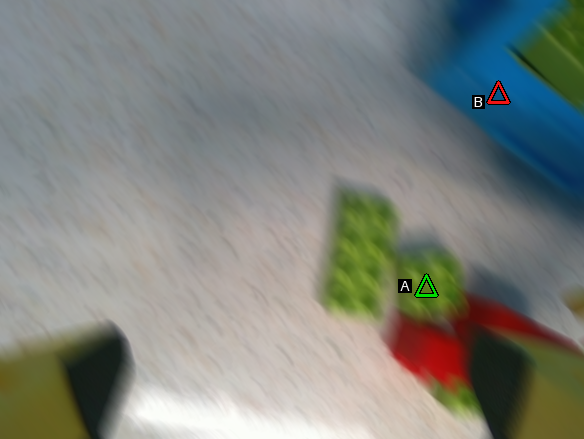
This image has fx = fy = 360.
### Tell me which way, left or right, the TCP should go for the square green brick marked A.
right

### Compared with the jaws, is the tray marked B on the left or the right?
right

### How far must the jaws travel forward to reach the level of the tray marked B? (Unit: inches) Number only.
4

